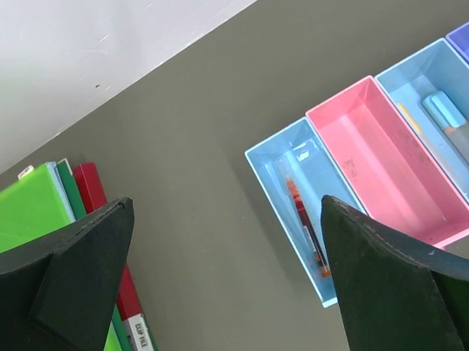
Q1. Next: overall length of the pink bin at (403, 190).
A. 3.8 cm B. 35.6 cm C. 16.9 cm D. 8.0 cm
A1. C

